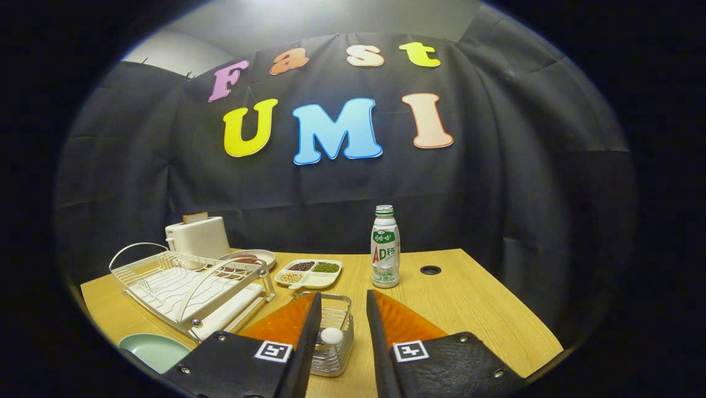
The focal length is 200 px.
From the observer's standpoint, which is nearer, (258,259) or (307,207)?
(258,259)

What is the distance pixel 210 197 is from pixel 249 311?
2.387 ft

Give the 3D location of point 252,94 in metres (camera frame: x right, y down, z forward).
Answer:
(-0.484, -0.606, 0.769)

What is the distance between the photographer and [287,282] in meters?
0.398

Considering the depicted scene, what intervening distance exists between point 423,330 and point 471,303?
311 millimetres

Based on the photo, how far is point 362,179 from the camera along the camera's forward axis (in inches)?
29.04

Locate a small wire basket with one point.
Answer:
[337,354]

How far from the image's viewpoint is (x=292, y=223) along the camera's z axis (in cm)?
75.5

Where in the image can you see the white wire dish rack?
(190,287)

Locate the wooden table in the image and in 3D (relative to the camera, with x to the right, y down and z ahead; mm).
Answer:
(472, 317), at (203, 219, 232)

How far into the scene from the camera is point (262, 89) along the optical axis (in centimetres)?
76.7

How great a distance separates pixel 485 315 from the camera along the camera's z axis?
0.225 metres

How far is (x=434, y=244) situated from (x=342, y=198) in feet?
1.325

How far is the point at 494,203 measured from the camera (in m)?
0.640

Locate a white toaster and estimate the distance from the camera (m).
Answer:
[197,237], 0.469 m

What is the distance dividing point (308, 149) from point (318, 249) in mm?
448

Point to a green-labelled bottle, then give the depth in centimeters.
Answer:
(385, 247), 38.4 centimeters

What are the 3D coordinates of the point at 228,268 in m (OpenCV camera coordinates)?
(-0.338, 0.207, 0.437)

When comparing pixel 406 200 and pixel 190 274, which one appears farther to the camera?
pixel 406 200

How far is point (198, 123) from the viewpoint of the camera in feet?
2.526

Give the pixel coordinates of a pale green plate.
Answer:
[150,349]

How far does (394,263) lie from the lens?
388mm
